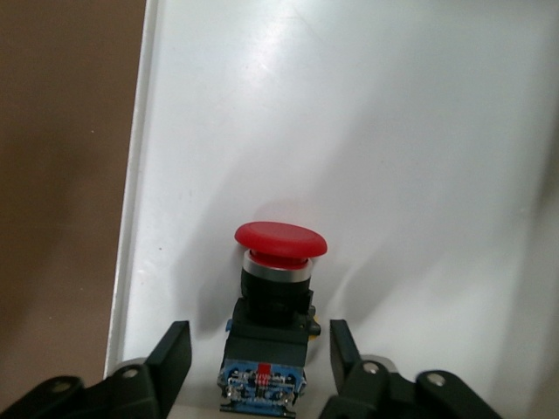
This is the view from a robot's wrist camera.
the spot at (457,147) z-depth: 16 centimetres
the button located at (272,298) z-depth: 13 centimetres
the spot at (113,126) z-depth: 29 centimetres
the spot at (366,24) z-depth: 15 centimetres
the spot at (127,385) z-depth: 10 centimetres
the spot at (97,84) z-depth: 29 centimetres
